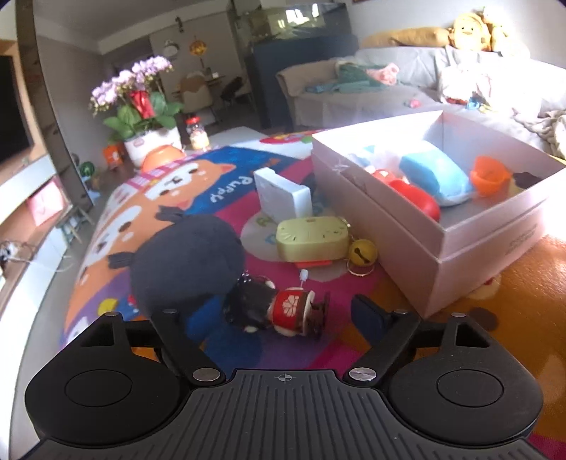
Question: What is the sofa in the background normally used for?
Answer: It is normally used for sitting or lounging on.

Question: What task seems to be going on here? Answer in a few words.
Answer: Picking up small objects

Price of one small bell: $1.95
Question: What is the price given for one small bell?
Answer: The price given for one small bell is $1.95.

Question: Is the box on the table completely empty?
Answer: No, there are several colourful things inside it.

Question: From the camera, how far is the orange cup @ (489, 174)? Tell me briefly.
Answer: Estimated at 21 cm.

Question: The blue pack @ (434, 173) or the pink box @ (443, 240): which one is nearer the camera? Tell me briefly.
Answer: The pink box is closer.

